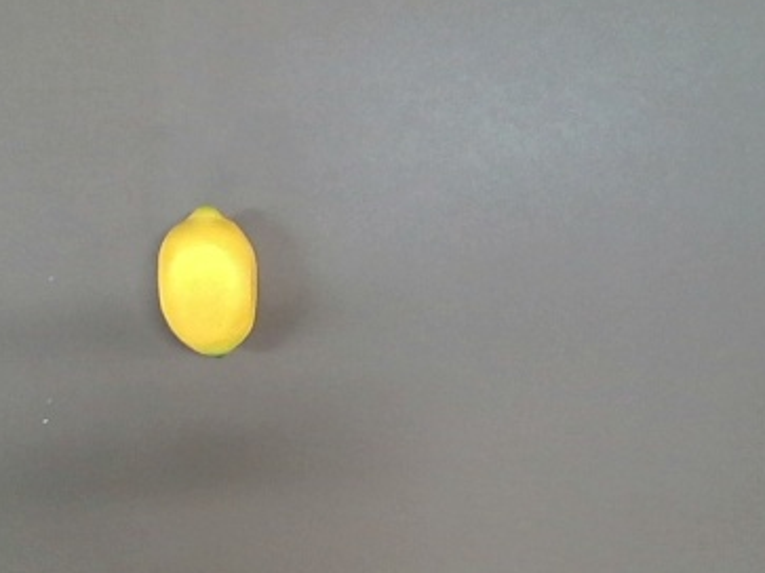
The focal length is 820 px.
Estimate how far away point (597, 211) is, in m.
0.521
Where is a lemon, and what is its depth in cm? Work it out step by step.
Pixel: (209, 268)
Edge pixels: (207, 207), (207, 354)
Size in pixels = 354 - 207 = 147 px
Physical size: about 9.0 cm
Distance from the camera = focal length * physical size / size in pixels = 820 * 9.0 / 147 = 50.2 cm
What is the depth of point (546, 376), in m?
0.540
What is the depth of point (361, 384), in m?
0.545
